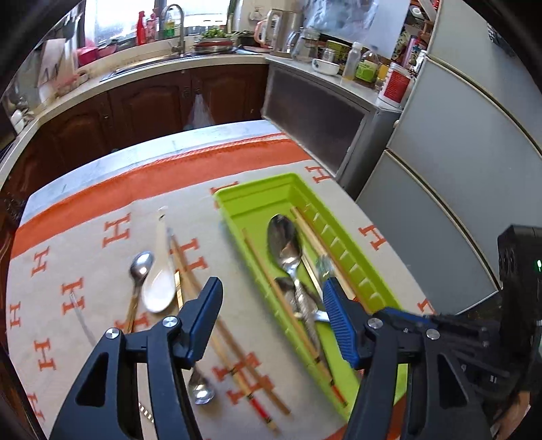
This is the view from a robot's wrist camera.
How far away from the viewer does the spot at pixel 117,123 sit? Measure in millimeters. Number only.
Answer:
614
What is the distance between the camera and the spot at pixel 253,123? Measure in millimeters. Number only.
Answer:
461
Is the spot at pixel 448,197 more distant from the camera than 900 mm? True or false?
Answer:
False
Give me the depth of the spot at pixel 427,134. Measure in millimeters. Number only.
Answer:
382
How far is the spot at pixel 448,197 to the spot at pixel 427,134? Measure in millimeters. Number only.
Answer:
171
